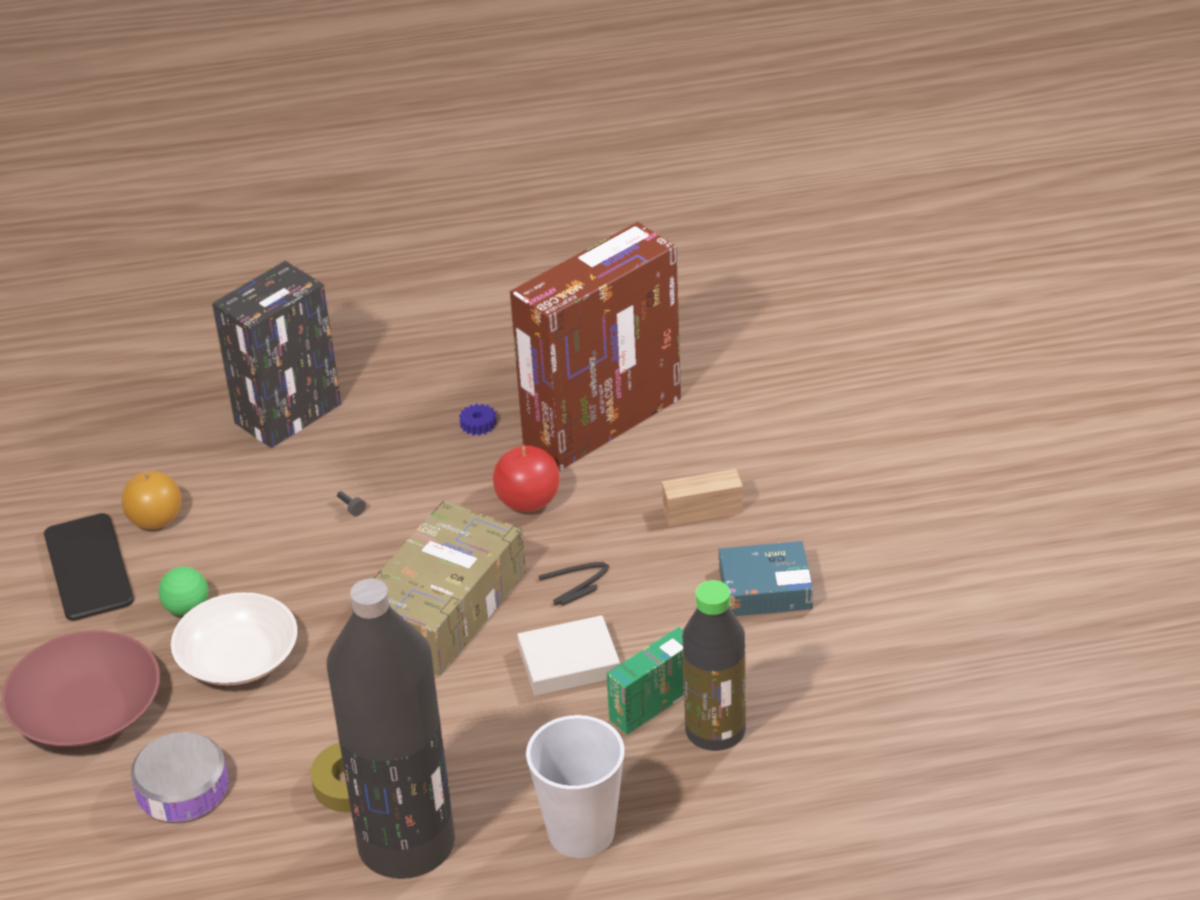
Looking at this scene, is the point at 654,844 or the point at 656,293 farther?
the point at 656,293

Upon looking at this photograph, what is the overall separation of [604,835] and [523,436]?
22.22 inches

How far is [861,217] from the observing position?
2856 millimetres

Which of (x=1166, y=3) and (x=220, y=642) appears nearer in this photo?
(x=220, y=642)

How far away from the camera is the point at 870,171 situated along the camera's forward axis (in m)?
2.927

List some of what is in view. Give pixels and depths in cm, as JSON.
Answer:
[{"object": "box", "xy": [567, 655], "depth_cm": 230.3}, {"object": "gear", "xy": [477, 419], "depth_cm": 258.6}]

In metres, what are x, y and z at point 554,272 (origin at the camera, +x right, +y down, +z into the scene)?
(-0.046, -0.181, 2.457)

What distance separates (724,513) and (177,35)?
1.209 m

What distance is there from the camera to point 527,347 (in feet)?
8.084

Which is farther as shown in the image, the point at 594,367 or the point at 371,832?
the point at 594,367

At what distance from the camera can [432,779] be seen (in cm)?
207.3

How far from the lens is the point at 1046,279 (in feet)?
9.020

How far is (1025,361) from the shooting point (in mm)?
2640

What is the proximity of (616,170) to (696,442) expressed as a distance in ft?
1.709

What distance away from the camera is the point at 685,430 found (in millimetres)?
2577

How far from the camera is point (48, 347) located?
2.736 meters

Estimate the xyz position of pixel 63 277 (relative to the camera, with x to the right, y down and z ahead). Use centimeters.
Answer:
(-63.0, -20.3, 283.6)

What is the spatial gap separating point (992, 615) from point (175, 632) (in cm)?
79.3
